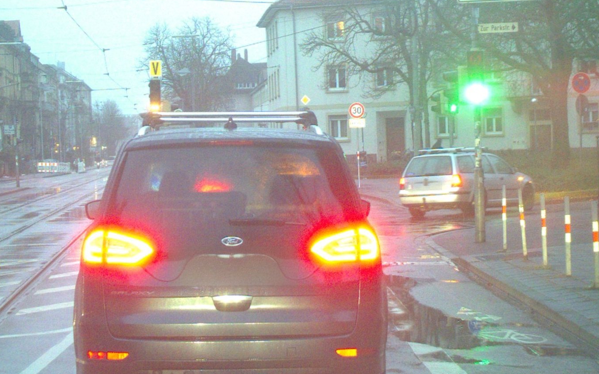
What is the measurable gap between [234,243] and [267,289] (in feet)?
0.98

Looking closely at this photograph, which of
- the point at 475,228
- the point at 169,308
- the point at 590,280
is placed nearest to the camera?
the point at 169,308

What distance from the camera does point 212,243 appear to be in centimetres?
805

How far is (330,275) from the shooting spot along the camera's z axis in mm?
8079

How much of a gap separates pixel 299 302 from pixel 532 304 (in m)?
7.81

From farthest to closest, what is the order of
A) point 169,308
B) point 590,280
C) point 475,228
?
point 475,228, point 590,280, point 169,308

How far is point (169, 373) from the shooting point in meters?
8.04

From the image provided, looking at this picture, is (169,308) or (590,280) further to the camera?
(590,280)

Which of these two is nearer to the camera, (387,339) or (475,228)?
(387,339)

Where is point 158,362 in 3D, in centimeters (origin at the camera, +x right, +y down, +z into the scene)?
(-75, 93, 807)

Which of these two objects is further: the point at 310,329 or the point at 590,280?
the point at 590,280

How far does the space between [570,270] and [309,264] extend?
9.77 m

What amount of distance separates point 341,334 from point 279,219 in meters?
0.70

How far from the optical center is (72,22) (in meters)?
36.5

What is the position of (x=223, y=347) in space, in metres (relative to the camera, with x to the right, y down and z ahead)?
(-0.40, 0.84, 8.02)

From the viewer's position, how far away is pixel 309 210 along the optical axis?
8102 mm

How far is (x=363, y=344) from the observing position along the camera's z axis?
815 centimetres

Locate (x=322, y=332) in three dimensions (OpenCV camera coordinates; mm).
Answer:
(120, 773, 8099)

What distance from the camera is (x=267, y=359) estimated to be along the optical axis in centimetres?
800

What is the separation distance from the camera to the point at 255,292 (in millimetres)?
8066

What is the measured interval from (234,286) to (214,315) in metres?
0.19

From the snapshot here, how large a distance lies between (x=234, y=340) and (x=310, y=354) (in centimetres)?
42

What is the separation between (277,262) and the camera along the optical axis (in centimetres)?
806
